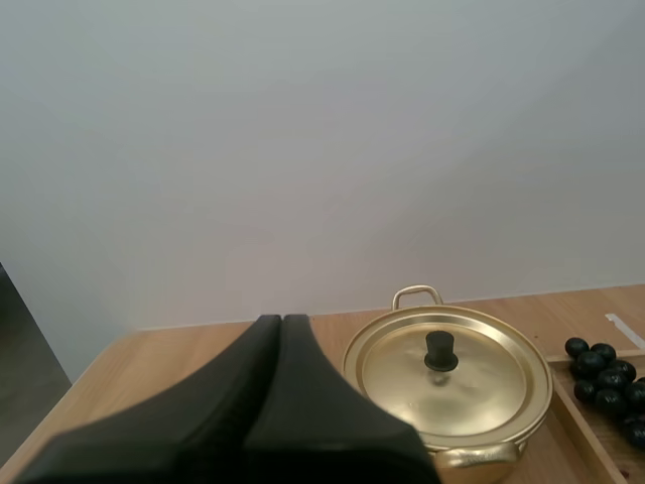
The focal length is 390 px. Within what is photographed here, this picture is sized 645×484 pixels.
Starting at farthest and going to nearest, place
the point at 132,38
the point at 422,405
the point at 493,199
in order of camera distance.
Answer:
the point at 493,199, the point at 132,38, the point at 422,405

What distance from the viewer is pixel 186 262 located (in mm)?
534

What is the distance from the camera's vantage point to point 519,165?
0.466m

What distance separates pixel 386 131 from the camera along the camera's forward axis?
17.86 inches

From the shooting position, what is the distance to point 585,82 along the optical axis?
42.6 cm

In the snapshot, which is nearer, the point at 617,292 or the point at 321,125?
the point at 321,125

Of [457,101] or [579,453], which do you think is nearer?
[579,453]

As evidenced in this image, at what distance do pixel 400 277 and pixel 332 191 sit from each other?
6.01 inches

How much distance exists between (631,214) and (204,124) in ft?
1.759

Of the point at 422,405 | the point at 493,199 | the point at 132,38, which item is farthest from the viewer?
the point at 493,199

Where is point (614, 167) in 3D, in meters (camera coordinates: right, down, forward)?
(0.340, -0.087, 0.464)

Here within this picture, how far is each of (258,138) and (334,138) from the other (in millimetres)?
89

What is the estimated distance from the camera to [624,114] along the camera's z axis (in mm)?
439

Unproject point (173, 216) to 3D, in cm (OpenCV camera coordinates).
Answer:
(-20.2, -3.2, 50.6)

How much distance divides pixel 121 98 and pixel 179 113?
0.221 feet

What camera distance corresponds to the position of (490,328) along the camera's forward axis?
0.373 meters

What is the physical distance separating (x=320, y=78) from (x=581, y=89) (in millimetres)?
288

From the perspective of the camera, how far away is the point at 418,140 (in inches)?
18.00

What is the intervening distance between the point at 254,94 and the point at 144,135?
142 millimetres

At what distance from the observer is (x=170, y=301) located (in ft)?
1.840

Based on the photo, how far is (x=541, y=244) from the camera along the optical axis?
0.507 metres

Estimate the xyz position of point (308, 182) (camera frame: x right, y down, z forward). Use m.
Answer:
(-0.025, -0.072, 0.482)

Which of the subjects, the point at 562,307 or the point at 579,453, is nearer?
the point at 579,453
